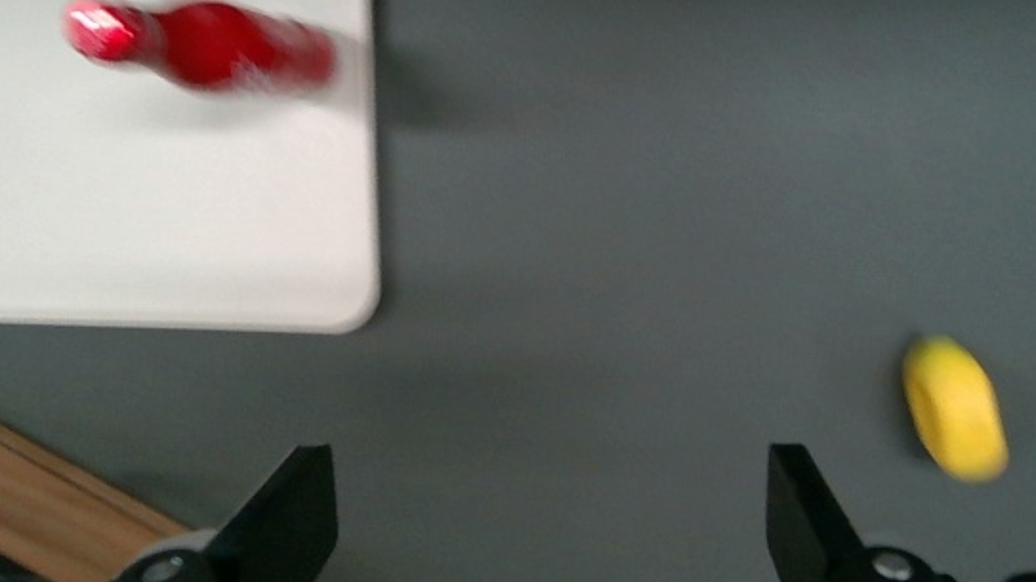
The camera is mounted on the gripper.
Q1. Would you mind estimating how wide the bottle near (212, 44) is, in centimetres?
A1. 4.6 cm.

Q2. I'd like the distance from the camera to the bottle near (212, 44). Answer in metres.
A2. 0.379 m.

